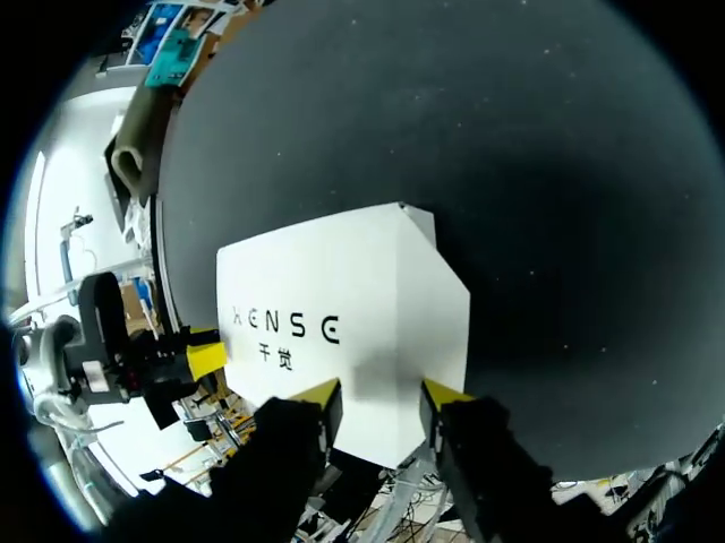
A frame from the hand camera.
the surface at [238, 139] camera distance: 8 in
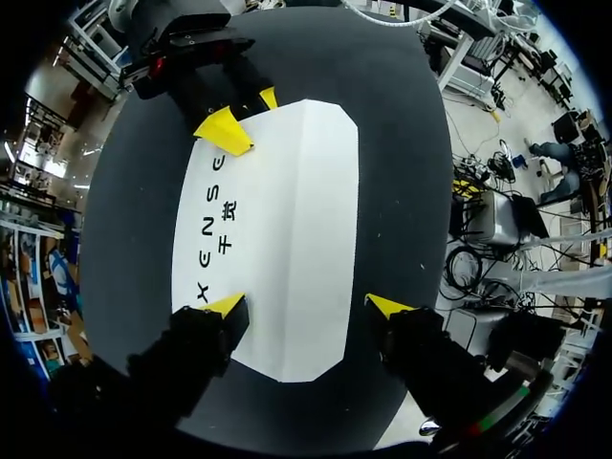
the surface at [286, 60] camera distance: 9 in
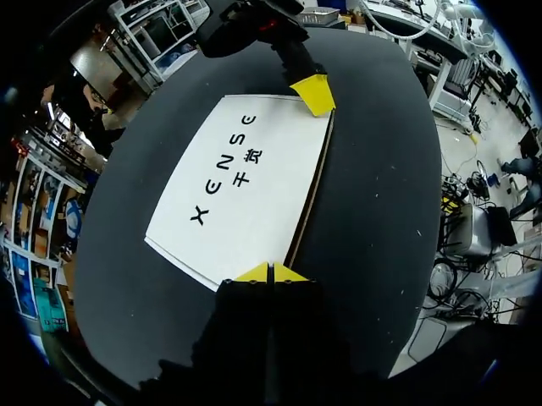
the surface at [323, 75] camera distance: 5 in
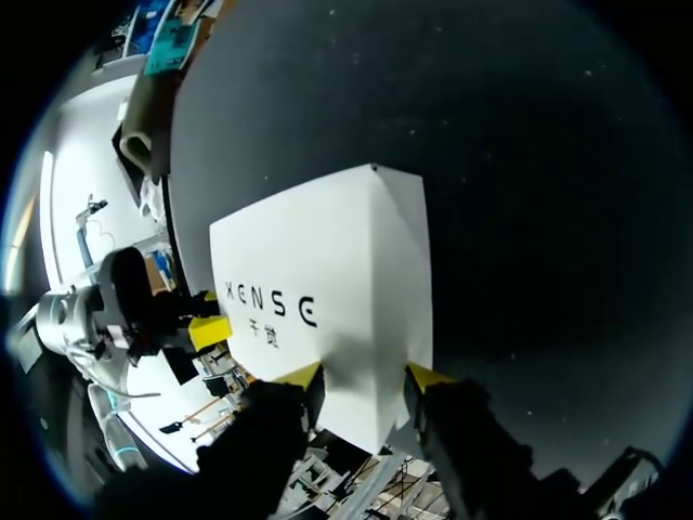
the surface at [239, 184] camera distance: 8 in
